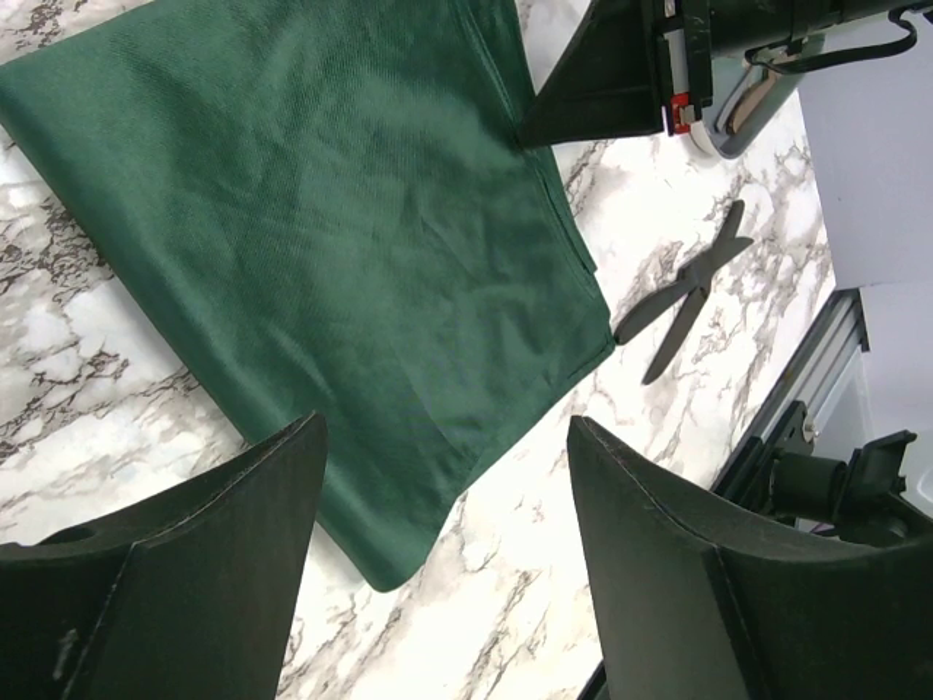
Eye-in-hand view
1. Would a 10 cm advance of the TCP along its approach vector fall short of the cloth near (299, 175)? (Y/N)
Y
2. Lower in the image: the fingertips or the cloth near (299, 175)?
the fingertips
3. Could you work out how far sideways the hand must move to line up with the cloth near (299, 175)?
left by 2.7 in
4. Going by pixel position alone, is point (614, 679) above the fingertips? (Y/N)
N
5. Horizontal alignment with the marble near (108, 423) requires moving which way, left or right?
left
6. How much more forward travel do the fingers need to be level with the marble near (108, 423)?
1.4 in
